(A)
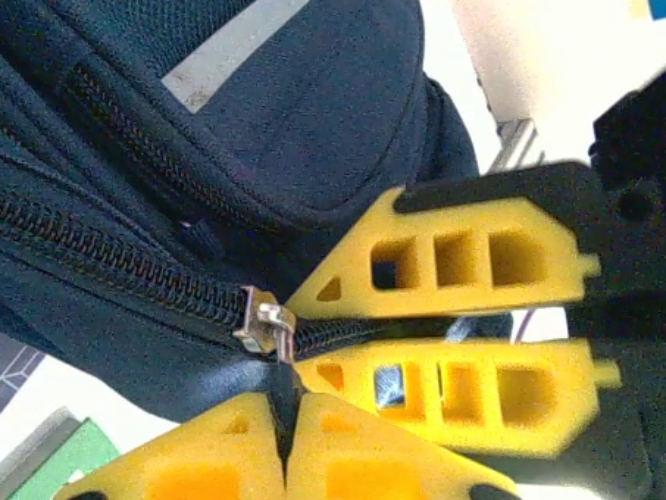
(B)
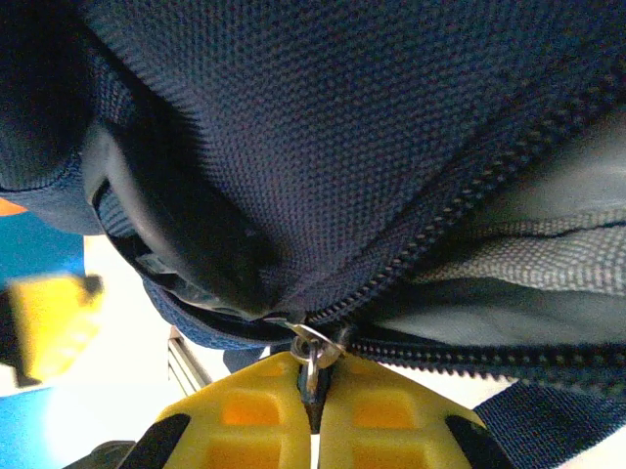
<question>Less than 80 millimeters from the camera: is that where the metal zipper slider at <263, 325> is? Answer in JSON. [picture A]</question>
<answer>{"result": false}</answer>
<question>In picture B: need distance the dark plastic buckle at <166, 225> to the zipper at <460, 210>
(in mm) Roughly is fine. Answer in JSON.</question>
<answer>{"result_mm": 50}</answer>
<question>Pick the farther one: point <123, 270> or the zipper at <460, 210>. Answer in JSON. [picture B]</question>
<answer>{"result": "point <123, 270>"}</answer>
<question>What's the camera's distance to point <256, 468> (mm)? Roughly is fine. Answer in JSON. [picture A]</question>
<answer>{"result_mm": 70}</answer>
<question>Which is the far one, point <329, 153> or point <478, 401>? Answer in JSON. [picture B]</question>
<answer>{"result": "point <478, 401>"}</answer>
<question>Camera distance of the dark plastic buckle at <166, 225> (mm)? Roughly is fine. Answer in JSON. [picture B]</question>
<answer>{"result_mm": 68}</answer>
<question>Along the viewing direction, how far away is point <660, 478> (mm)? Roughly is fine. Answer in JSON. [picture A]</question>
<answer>{"result_mm": 135}</answer>
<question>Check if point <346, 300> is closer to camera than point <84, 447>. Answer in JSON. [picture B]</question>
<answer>{"result": true}</answer>
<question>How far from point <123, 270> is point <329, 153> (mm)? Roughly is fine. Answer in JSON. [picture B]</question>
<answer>{"result_mm": 667}</answer>
